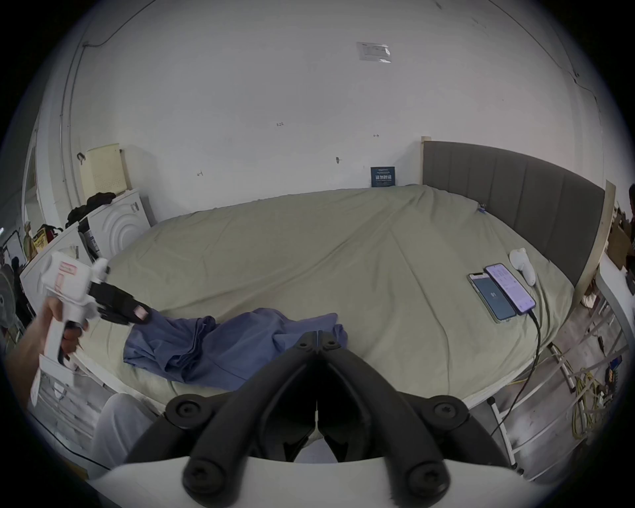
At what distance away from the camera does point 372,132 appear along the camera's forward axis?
3.364 feet

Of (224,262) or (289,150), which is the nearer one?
(224,262)

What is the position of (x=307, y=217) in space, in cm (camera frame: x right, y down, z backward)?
(-4.2, -14.5, -72.8)

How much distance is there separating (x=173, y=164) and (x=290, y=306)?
4.839ft

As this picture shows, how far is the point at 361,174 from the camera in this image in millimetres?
1177

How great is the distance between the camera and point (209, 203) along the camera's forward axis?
1228 mm

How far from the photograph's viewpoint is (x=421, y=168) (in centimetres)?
110.8

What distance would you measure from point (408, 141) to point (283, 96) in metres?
0.88

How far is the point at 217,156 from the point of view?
1.06 meters

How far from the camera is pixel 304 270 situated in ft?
1.44

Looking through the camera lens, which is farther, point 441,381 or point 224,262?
point 224,262

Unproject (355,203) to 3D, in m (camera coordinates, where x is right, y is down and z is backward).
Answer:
(0.168, -0.227, -0.811)

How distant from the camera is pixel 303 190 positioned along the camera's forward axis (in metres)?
1.22

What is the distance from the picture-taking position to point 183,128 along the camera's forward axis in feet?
3.00

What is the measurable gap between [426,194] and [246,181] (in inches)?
43.84

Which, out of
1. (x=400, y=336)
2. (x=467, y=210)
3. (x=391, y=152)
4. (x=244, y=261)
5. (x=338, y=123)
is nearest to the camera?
(x=400, y=336)

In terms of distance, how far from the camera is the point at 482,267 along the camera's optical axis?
14.23 inches

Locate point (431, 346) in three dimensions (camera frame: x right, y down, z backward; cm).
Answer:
(17.8, 14.4, -23.7)

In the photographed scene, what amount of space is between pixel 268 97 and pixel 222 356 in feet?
4.35

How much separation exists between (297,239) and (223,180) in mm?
957

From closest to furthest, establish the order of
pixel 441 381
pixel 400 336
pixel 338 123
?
pixel 441 381, pixel 400 336, pixel 338 123

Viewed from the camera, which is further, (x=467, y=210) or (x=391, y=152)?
(x=391, y=152)

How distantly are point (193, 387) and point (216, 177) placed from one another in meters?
1.31
